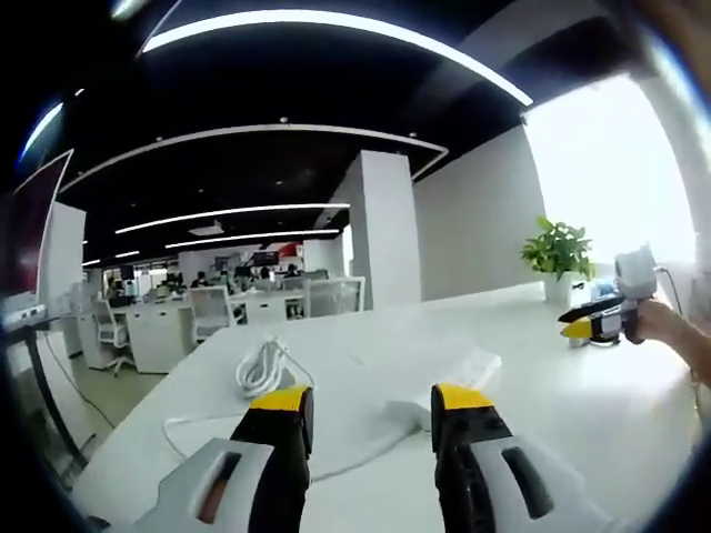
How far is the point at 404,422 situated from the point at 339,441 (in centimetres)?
8.2

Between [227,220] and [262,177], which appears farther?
[227,220]

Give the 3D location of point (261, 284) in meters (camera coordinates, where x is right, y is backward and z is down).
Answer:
(-1.647, -3.445, 0.060)

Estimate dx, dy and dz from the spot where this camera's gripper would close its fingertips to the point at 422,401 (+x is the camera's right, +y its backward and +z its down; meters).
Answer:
(0.068, -0.117, 0.089)

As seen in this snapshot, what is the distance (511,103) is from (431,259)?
9.296 ft

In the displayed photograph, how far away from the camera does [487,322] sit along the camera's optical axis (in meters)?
0.655

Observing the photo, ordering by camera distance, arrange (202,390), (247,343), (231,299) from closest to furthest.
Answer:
(202,390), (247,343), (231,299)

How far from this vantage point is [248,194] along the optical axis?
387.2 cm

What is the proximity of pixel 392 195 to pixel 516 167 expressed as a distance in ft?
5.428

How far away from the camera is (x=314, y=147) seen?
274.6cm

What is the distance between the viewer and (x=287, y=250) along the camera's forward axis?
16.513 feet

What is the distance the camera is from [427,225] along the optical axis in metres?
3.947

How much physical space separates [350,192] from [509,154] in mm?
2284

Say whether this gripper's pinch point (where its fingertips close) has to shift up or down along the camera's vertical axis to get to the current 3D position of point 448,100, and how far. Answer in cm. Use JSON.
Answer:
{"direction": "up", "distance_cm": 200.8}

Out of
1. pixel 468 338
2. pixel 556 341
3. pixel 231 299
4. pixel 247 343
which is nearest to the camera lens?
pixel 556 341

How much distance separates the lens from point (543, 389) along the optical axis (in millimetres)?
242

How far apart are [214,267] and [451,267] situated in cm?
487.4

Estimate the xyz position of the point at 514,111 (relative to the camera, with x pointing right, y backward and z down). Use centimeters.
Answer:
(177.1, -182.6, -202.2)

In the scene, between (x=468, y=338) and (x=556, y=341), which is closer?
(x=556, y=341)

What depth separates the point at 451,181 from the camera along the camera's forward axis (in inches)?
126.44

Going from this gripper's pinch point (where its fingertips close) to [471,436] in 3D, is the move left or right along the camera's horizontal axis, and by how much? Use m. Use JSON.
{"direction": "right", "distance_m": 0.039}

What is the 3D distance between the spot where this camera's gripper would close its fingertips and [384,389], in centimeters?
25.3

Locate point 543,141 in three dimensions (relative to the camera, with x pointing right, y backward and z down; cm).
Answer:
(191.7, -165.2, -150.8)

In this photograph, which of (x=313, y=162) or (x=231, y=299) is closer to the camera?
(x=231, y=299)

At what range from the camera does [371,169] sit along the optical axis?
2.855 meters

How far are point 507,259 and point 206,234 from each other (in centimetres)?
584.0

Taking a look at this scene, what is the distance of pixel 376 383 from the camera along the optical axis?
366 mm
